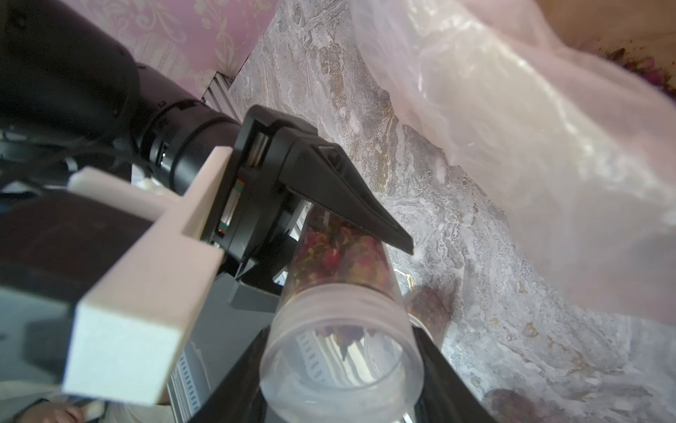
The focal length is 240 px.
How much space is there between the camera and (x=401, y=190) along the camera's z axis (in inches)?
13.57

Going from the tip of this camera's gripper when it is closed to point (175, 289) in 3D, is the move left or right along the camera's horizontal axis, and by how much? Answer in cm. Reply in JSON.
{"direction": "left", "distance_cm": 4.0}

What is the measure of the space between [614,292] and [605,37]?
283mm

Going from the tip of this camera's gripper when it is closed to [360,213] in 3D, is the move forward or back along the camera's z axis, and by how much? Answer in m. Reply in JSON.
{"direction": "forward", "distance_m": 0.023}

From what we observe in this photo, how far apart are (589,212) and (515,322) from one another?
0.280 m

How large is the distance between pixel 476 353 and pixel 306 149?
1.055 ft

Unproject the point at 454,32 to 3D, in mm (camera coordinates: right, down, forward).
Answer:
(36, -50, 73)

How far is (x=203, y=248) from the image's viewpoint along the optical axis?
0.069m

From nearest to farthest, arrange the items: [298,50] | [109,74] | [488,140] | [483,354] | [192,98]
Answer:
1. [488,140]
2. [109,74]
3. [192,98]
4. [483,354]
5. [298,50]

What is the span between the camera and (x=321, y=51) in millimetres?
427

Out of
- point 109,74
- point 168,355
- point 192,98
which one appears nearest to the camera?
point 168,355

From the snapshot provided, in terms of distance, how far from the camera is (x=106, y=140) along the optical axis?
12.4cm

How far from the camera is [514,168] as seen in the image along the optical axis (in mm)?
86

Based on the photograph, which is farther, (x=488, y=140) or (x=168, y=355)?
(x=488, y=140)

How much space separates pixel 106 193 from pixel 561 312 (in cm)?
37.4

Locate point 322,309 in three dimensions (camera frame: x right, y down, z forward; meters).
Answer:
(-0.005, 0.029, 0.074)

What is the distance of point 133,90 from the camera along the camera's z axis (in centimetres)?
12.5

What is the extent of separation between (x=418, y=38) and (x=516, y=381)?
35.1cm

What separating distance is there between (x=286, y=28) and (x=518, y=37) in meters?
0.525

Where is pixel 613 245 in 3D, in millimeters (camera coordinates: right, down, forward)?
(71, 9, 61)

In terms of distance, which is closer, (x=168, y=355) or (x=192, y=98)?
(x=168, y=355)

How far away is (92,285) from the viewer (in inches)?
1.94

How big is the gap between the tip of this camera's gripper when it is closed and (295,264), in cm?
3.5

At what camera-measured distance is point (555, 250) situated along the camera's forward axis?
8.5 centimetres

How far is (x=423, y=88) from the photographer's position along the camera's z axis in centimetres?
9.6

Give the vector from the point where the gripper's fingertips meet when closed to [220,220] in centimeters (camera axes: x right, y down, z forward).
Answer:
(-6.2, -4.5, 2.7)

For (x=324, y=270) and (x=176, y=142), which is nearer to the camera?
(x=324, y=270)
